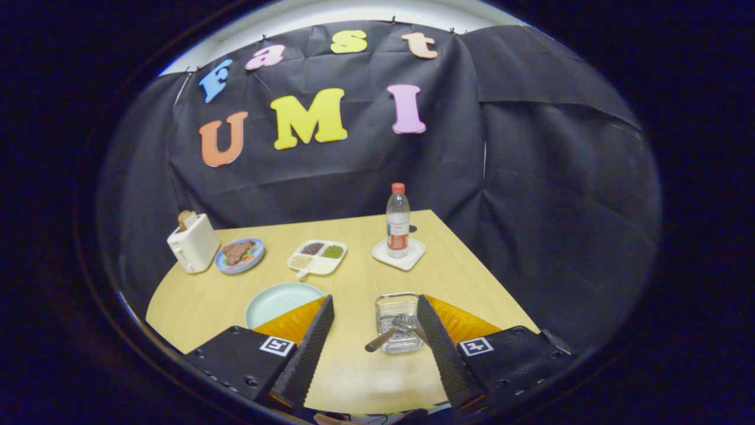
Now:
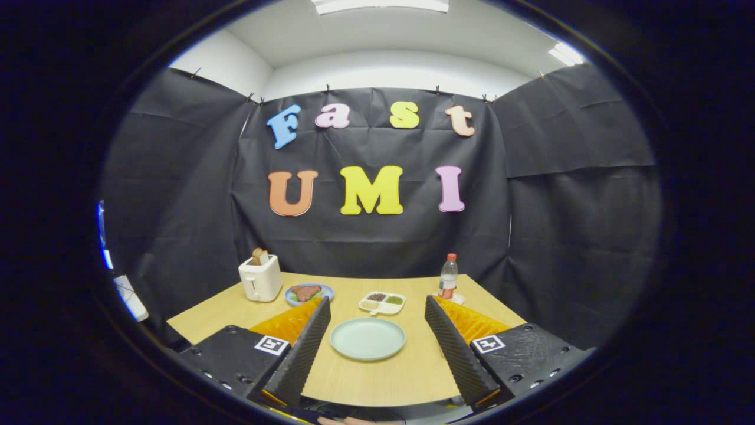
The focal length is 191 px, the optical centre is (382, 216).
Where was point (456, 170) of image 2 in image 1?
[414, 88]
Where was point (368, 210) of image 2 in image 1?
[305, 140]
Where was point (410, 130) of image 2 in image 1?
[355, 54]
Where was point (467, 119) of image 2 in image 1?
[429, 44]
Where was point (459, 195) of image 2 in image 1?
[419, 115]
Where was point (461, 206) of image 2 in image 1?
[421, 128]
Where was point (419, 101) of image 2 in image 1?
[369, 29]
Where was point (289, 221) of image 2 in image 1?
[224, 170]
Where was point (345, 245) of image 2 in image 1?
[283, 186]
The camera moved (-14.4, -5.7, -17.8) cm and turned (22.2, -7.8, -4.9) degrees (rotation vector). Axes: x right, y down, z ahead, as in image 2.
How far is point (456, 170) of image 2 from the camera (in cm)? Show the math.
In image 1: (414, 88)
Lens distortion: too large to triangulate
Depth by eye ≈ 110.7 cm
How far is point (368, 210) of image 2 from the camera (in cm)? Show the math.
In image 1: (305, 140)
Lens distortion: too large to triangulate
Depth by eye ≈ 108.6 cm
